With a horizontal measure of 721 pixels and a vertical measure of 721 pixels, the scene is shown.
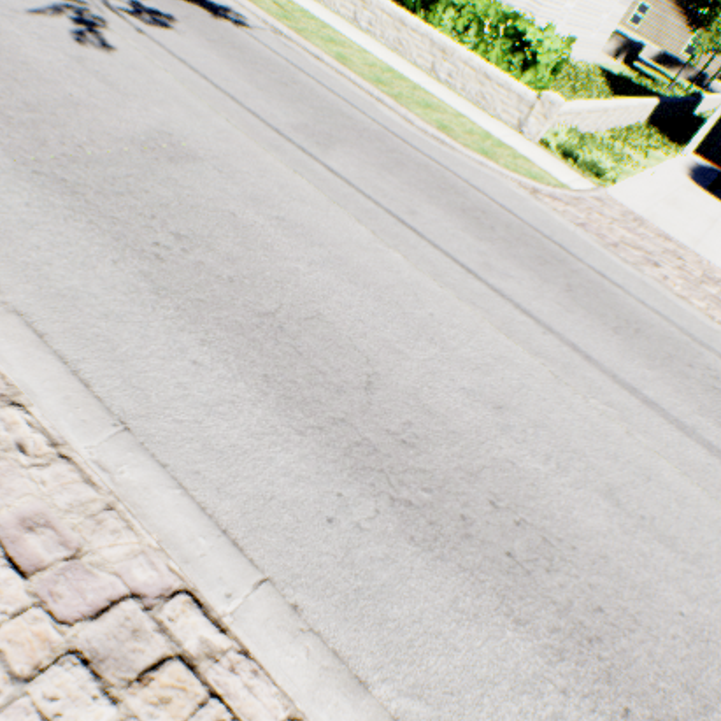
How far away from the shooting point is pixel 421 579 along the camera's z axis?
365 centimetres

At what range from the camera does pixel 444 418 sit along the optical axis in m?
5.03

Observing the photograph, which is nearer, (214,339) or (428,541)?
(428,541)

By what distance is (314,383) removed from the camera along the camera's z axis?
465 centimetres

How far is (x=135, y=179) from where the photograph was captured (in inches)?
229

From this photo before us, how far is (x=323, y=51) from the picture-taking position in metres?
11.9

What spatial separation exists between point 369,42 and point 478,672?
14137 millimetres

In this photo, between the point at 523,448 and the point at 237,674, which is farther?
the point at 523,448

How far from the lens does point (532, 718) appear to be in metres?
3.25

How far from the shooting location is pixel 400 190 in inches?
334

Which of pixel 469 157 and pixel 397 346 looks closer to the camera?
pixel 397 346

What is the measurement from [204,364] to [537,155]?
34.7ft

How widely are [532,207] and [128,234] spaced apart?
735 centimetres

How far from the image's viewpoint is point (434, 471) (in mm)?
4470

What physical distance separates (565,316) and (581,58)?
2594 centimetres

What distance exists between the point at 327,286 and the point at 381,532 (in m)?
2.83

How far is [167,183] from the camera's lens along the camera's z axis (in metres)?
6.02

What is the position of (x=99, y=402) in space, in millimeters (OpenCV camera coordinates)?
(-1757, 288, 3610)

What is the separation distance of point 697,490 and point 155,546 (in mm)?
5387

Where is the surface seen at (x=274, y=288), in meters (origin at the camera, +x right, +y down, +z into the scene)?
(-0.84, -0.66, 5.41)

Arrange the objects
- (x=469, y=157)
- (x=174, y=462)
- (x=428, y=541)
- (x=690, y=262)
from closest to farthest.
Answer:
(x=174, y=462) < (x=428, y=541) < (x=469, y=157) < (x=690, y=262)

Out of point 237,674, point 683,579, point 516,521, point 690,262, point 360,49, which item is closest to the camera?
point 237,674

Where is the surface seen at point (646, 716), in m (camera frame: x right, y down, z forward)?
(1.86, 2.34, 3.61)
